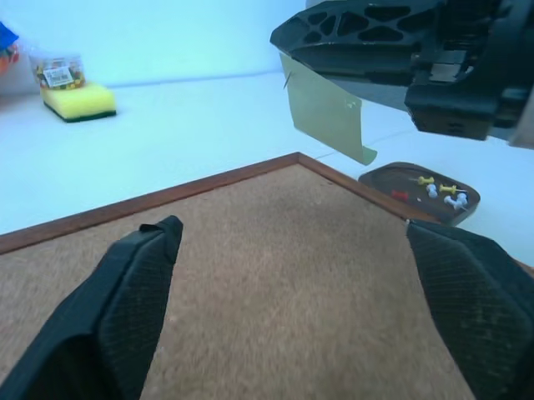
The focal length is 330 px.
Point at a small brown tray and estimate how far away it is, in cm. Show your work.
Pixel: (384, 177)
Endpoints: (380, 167), (471, 213)
Span in pixels = sqrt((471 - 380)^2 + (213 - 167)^2) = 102 px
Actual span: about 9.1 cm
Depth = focal length * actual span / span in pixels = 330 * 9.1 / 102 = 29.4 cm
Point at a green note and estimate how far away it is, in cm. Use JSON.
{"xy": [325, 108], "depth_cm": 16.2}
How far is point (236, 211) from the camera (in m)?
0.243
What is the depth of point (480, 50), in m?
0.100
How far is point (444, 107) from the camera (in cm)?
10.4
